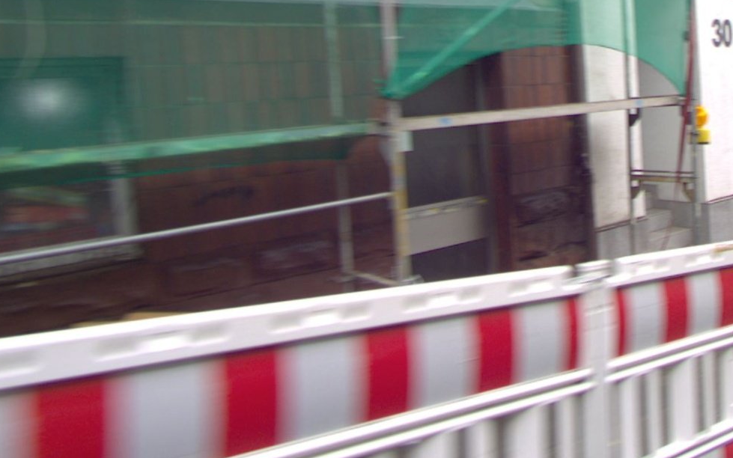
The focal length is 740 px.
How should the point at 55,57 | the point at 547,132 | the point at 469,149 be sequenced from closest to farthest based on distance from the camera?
the point at 55,57, the point at 547,132, the point at 469,149

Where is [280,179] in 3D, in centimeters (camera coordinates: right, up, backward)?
(-57, 33, -526)

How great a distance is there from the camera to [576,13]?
614cm

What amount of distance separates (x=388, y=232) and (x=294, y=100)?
4.03 feet

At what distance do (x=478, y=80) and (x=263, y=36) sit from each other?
86.4 inches

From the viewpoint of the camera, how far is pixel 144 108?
15.0 ft

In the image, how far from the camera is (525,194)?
6.37 meters

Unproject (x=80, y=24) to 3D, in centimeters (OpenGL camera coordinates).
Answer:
(-159, 112, -445)

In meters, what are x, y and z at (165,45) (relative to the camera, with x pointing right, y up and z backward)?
(-1.17, 1.06, -4.61)

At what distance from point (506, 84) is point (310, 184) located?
1.98 metres

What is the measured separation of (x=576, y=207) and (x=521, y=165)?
31.0 inches

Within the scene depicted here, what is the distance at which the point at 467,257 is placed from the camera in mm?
7256

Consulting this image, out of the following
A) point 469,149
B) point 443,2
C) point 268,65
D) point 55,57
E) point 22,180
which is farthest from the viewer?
point 469,149

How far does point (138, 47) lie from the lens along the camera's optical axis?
14.9 ft

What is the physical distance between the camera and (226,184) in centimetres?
506

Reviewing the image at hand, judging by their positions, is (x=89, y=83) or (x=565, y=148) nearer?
(x=89, y=83)

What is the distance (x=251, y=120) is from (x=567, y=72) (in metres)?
3.09

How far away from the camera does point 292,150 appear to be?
15.2 feet

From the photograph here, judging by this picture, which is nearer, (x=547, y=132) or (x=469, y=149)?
(x=547, y=132)

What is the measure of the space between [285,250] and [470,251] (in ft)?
8.39

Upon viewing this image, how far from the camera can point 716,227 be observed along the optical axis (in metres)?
7.80

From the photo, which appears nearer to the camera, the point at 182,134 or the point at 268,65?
the point at 182,134

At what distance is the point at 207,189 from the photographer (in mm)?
5022
